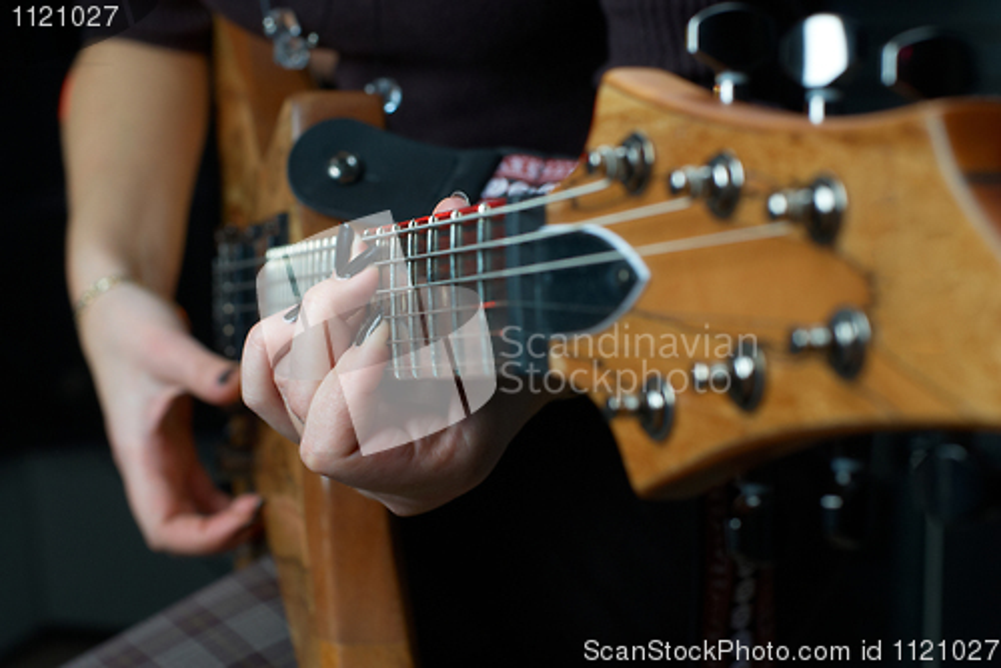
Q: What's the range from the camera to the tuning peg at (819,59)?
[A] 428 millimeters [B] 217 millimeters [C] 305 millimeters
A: C
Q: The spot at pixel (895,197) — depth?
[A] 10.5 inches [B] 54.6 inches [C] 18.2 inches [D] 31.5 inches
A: A
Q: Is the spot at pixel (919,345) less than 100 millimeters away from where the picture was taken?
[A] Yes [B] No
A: B
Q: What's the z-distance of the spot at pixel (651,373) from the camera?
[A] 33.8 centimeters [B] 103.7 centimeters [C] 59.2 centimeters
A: A
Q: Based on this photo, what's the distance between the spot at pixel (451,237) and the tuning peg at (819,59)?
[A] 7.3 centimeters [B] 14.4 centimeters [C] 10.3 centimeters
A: B
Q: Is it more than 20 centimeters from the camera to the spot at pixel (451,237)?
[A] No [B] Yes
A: B
